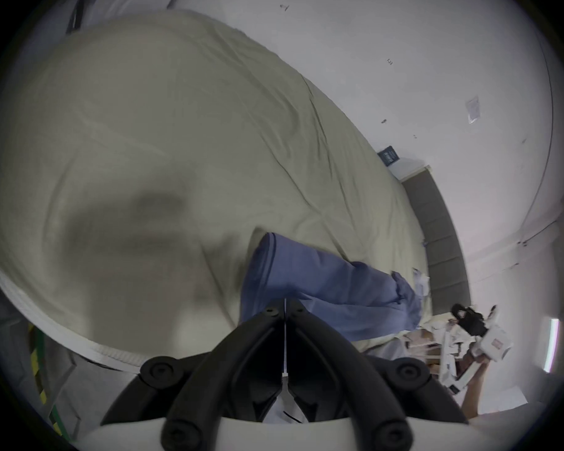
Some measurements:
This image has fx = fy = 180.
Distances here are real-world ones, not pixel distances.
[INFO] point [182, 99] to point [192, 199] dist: 6 inches
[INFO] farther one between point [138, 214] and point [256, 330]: point [138, 214]
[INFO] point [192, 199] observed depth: 6 inches
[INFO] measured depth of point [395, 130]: 39 inches
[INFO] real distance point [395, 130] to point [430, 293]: 45 inches
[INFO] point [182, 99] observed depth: 7 inches
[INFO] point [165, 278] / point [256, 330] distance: 3 inches
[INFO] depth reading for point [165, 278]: 4 inches
